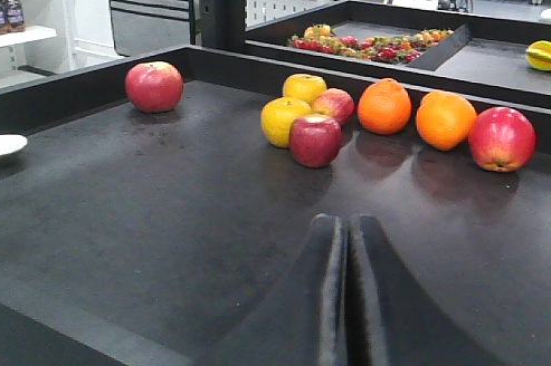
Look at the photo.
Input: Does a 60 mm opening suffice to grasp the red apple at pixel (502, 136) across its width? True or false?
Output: False.
